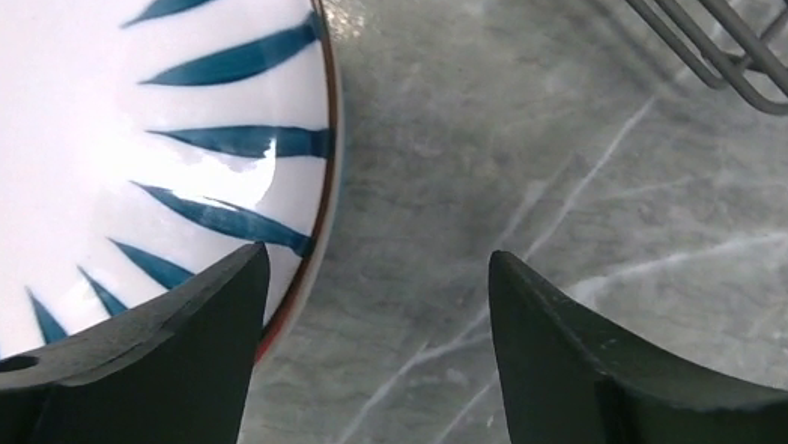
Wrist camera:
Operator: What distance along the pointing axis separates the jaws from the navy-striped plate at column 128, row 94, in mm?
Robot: 37 mm.
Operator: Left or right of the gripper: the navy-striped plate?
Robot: Left.
